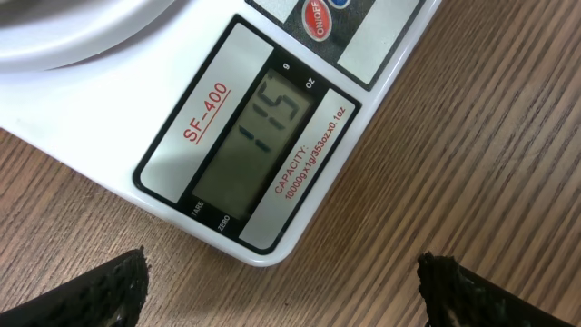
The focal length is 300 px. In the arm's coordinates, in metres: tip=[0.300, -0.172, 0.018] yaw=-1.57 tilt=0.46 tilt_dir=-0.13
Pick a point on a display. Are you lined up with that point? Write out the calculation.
Display: pixel (232, 180)
Going straight down, the gripper lands at: (286, 255)
Gap right in the picture ≈ -0.020 m
Gap up in the picture ≈ 0.028 m
Picture right, in the arm's axes = (cos(yaw), sin(yaw)) = (cos(-1.57), sin(-1.57)) = (0.001, -1.000)
Picture up, in the arm's axes = (-sin(yaw), cos(yaw)) = (1.000, 0.001)
Move = gap right × picture right + gap up × picture up = -0.020 × (0.001, -1.000) + 0.028 × (1.000, 0.001) = (0.028, 0.020) m
Goal = tip + move = (0.300, -0.172) + (0.028, 0.020) = (0.328, -0.152) m
Distance to move = √(0.028² + 0.020²) = 0.034 m
Lined up (within 0.02 m)? 0.034 ≥ 0.02, so no
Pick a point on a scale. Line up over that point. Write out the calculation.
Scale: pixel (211, 117)
Going straight down, the gripper lands at: (286, 255)
Gap right in the picture ≈ -0.027 m
Gap up in the picture ≈ 0.049 m
Picture right, in the arm's axes = (cos(yaw), sin(yaw)) = (cos(-1.57), sin(-1.57)) = (0.001, -1.000)
Picture up, in the arm's axes = (-sin(yaw), cos(yaw)) = (1.000, 0.001)
Move = gap right × picture right + gap up × picture up = -0.027 × (0.001, -1.000) + 0.049 × (1.000, 0.001) = (0.049, 0.027) m
Goal = tip + move = (0.300, -0.172) + (0.049, 0.027) = (0.349, -0.145) m
Distance to move = √(0.049² + 0.027²) = 0.056 m
Lined up to begin with (within 0.02 m)? 0.056 ≥ 0.02, so no
